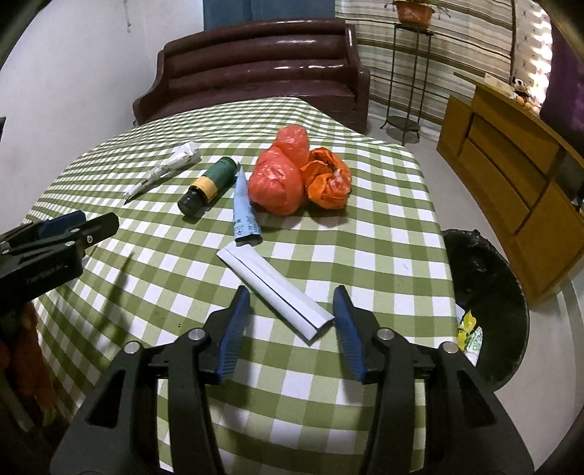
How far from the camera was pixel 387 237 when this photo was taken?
0.16m

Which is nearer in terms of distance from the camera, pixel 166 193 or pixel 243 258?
pixel 243 258

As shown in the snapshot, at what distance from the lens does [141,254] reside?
6.42 inches

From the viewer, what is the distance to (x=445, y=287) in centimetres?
12.8

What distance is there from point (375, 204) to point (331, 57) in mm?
2048

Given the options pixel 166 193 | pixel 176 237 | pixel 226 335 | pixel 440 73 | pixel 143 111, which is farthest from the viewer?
pixel 143 111

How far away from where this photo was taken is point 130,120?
165.4 cm

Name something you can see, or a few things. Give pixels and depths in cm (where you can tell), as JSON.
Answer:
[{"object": "green-checked tablecloth", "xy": [383, 238], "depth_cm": 15.9}, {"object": "black liner", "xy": [485, 292]}, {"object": "blue tube", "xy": [245, 212], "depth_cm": 17.1}, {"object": "orange bag", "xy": [327, 179], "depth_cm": 16.3}, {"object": "flat white folded paper", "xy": [274, 285], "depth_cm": 13.1}, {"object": "dark green bottle", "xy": [208, 183], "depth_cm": 18.7}]

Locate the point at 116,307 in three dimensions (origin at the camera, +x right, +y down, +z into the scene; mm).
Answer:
(-139, 57, 130)

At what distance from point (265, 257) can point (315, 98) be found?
1540 mm

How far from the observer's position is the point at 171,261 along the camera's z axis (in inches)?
6.20

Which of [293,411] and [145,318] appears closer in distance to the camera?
[293,411]

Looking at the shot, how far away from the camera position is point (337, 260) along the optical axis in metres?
0.15

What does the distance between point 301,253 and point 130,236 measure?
0.549 feet

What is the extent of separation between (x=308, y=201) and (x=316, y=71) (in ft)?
6.18

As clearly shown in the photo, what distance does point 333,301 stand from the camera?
0.403ft

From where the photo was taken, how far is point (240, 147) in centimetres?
25.8

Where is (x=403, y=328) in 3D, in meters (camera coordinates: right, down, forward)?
(0.066, 0.055, 0.115)
